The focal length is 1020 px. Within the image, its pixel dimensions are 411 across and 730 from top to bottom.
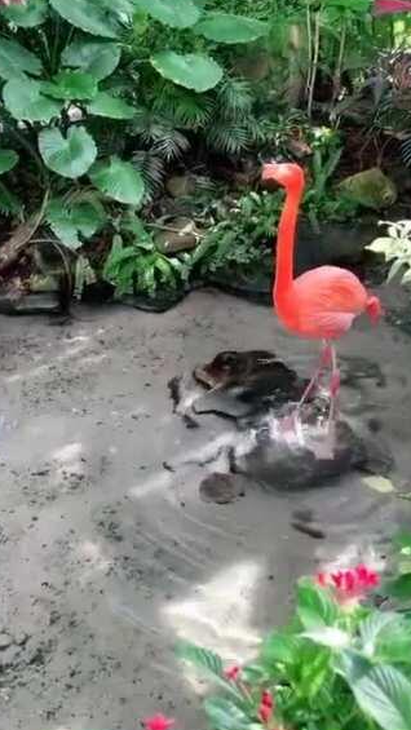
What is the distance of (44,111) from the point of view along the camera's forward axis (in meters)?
3.92

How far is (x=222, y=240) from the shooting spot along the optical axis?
165 inches

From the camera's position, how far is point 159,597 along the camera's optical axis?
261 centimetres

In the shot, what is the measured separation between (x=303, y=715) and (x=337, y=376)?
228 centimetres

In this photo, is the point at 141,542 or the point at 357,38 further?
the point at 357,38

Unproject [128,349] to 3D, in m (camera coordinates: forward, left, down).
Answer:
(3.80, 0.29, -0.06)

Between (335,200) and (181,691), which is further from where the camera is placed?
(335,200)

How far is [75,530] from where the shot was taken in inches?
112

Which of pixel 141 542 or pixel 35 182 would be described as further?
pixel 35 182

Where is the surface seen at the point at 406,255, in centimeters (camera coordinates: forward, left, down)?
(223, -44, -24)

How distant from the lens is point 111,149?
4325mm

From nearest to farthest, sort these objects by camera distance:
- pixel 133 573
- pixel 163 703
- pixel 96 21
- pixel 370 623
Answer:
pixel 370 623
pixel 163 703
pixel 133 573
pixel 96 21

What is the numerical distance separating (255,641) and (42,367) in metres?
1.56

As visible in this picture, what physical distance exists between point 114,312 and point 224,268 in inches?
20.2

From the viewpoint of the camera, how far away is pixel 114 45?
4.18m

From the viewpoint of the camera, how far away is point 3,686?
7.60ft

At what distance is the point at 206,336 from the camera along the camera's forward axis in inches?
152

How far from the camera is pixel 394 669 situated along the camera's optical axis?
1.07m

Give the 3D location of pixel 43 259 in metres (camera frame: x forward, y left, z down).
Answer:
(4.17, 0.67, -0.44)

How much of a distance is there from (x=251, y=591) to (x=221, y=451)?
0.65 meters

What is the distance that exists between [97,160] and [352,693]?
3.37 m

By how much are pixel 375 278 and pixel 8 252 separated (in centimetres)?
151

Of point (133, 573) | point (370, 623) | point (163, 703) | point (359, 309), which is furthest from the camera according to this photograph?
point (359, 309)
